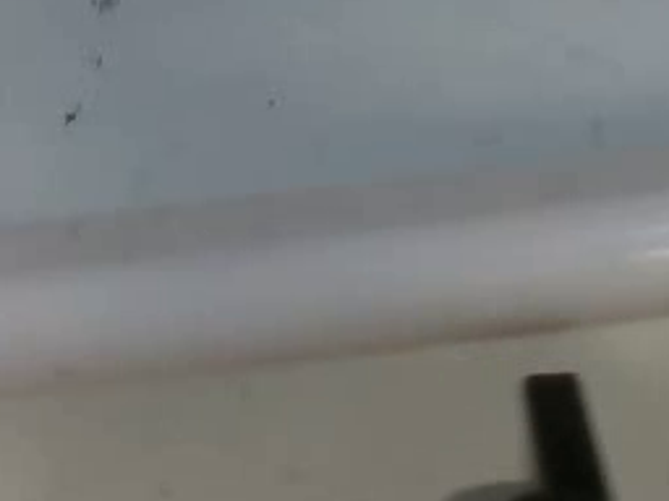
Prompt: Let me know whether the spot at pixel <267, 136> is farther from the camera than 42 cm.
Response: Nope

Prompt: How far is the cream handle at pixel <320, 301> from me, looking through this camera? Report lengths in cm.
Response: Approximately 17.5 cm

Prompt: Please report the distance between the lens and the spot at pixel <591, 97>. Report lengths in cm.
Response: Approximately 30.5 cm

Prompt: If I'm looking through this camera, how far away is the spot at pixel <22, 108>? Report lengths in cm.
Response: Approximately 31.7 cm

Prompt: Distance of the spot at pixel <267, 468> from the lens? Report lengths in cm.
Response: Approximately 27.6 cm

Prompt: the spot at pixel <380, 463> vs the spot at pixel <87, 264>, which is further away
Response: The spot at pixel <380, 463>

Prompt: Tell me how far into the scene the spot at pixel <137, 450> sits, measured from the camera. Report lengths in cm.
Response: Approximately 28.0 cm

